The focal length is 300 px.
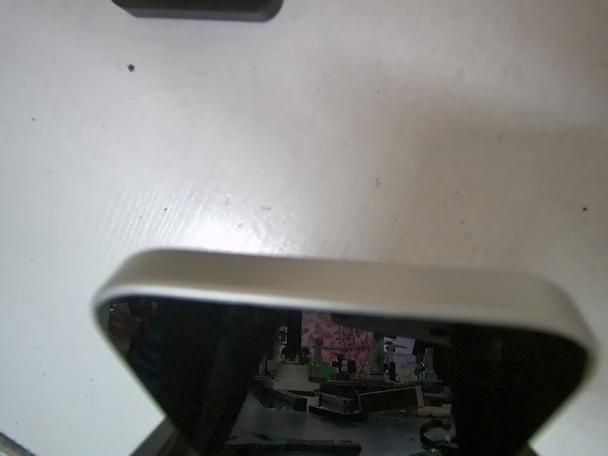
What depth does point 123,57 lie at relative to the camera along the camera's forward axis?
138mm

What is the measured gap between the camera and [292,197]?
0.426 ft

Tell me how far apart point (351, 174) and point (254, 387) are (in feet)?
0.27

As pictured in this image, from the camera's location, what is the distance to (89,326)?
169 mm

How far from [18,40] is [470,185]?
0.20 m

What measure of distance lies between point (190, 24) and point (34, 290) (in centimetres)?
14.8

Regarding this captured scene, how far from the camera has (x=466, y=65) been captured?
0.10m

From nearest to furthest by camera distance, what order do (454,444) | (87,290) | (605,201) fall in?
(454,444), (605,201), (87,290)

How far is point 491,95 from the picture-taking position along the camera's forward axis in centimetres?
10.5

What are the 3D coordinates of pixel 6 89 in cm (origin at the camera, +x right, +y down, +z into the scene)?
(-13.6, -6.0, 15.5)

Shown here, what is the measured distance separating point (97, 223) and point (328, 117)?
12.0cm

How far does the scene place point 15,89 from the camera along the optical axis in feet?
0.50

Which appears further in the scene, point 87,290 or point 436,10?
point 87,290

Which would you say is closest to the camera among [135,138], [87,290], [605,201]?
[605,201]

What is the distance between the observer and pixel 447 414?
0.06 meters

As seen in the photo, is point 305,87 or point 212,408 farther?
point 305,87

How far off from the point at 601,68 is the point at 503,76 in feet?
0.11

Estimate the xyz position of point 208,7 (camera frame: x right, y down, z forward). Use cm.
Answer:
(-3.6, -8.0, 11.9)

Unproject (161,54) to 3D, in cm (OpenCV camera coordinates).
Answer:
(-5.9, -6.9, 13.3)

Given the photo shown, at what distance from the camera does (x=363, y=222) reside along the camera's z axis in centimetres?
12.4

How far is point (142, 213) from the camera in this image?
14.9cm

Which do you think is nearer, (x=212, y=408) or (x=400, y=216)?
(x=212, y=408)

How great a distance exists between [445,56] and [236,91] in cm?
8.3
